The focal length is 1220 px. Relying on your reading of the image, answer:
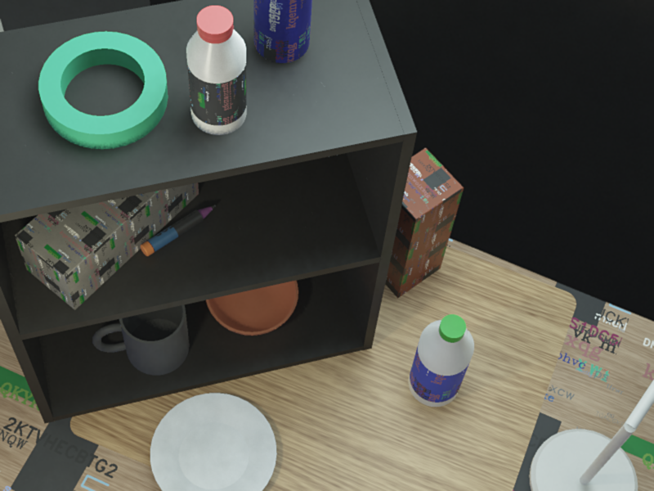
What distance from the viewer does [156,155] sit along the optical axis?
1099mm

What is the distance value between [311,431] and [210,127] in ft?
1.724

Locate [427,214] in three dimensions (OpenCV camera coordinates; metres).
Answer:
(0.117, -0.036, 1.423)

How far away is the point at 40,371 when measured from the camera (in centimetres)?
143.4

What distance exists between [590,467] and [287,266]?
416 mm

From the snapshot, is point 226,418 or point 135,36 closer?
point 135,36

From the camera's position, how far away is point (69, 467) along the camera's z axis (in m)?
1.460

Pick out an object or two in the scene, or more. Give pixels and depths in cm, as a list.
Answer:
- mug [150, 330]: 153.4 cm
- bottle [441, 361]: 141.4 cm

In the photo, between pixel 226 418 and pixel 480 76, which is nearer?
pixel 226 418

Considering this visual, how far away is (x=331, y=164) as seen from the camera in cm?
138.8

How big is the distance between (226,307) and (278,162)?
1.573ft

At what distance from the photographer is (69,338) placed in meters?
1.527

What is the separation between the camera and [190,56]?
3.395ft

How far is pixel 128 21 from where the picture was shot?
1170mm

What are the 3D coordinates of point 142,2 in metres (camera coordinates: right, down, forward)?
(-0.415, -0.547, 2.738)

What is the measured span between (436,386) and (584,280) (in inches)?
31.99

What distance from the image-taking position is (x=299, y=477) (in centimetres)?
146.9

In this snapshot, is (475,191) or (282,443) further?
(475,191)
